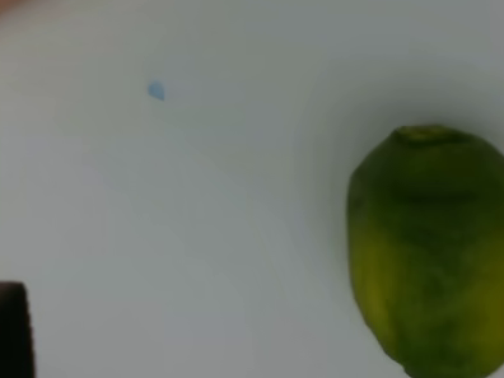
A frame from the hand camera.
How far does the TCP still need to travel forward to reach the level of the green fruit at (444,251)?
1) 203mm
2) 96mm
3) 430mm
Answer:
2
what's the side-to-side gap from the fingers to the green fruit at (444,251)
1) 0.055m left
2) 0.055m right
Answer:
2
